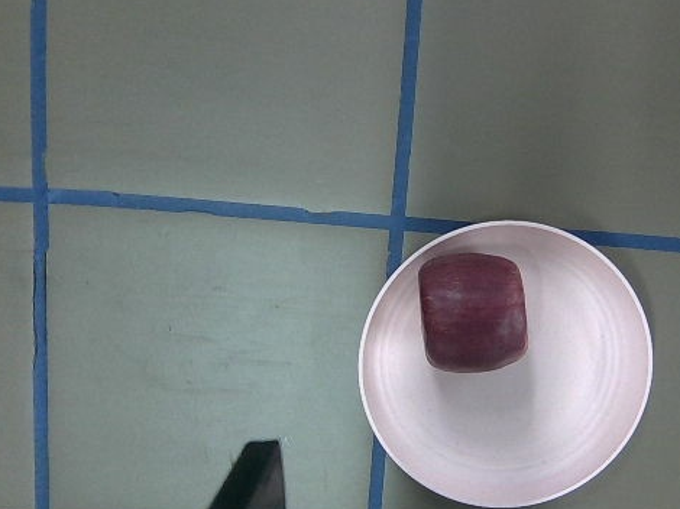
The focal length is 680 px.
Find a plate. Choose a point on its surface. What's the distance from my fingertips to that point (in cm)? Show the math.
Where the fingertips would meet: at (484, 458), depth: about 15.9 cm
Plate: at (518, 434), depth: about 47.6 cm
Ahead = object depth - fingertip depth = 47.6 - 15.9 = 31.7 cm
Right of the fingertips: about 4.7 cm
Down from the fingertips: about 6.0 cm
Total distance = sqrt(ahead^2 + right^2 + down^2) = sqrt(31.7^2 + 4.7^2 + 6.0^2) = 32.6 cm
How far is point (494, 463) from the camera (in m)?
0.476
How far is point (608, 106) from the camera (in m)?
0.446
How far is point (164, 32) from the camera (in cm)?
43.1
